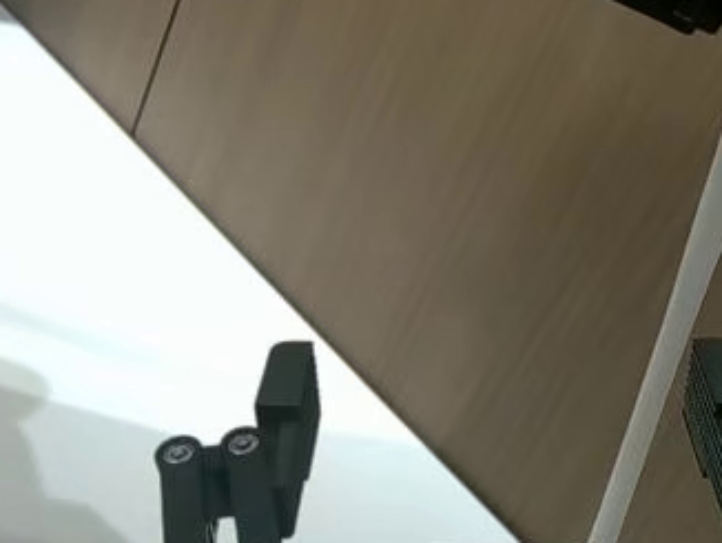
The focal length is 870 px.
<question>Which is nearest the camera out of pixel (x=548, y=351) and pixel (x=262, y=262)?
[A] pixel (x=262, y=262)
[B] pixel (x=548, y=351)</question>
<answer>[B] pixel (x=548, y=351)</answer>
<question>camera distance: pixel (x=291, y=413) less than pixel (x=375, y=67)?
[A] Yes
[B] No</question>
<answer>[A] Yes</answer>
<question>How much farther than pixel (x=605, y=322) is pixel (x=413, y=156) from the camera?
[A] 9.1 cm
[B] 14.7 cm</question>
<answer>[A] 9.1 cm</answer>
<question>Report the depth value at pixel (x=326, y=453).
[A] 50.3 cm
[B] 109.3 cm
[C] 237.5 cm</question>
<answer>[A] 50.3 cm</answer>
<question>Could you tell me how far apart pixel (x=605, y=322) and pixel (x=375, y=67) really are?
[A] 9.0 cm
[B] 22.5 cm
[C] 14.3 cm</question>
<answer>[B] 22.5 cm</answer>
